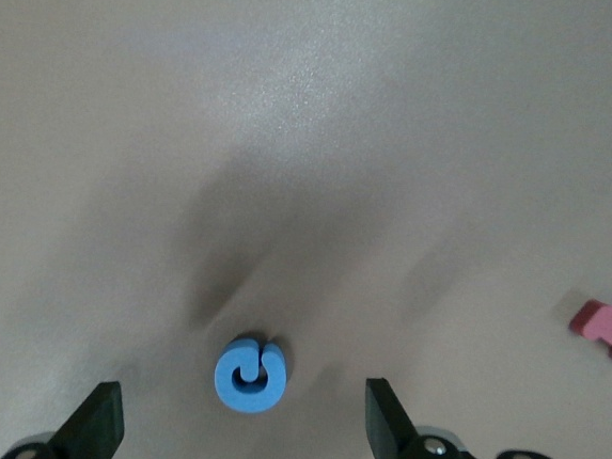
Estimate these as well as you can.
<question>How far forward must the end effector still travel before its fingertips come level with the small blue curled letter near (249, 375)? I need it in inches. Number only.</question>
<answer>0.7</answer>
